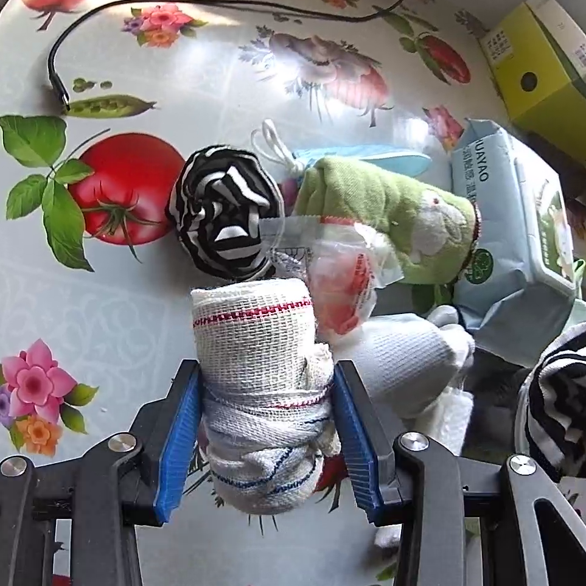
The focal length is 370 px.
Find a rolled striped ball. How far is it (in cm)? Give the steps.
Position in the image: (224, 215)
Edge pixels: (215, 276), (235, 147)
Span in pixels = sqrt((235 - 215)^2 + (276 - 147)^2) = 131 px
True span: about 6.5 cm
Distance = focal length * true span / span in pixels = 370 * 6.5 / 131 = 18.4 cm
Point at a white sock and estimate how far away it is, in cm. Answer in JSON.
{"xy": [394, 361], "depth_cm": 16.4}
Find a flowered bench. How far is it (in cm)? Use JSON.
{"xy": [120, 306], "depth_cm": 17.5}
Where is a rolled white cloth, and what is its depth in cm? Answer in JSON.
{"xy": [260, 391], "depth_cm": 10.3}
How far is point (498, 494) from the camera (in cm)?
6.1
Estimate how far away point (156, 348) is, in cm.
17.6
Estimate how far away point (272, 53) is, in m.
0.240
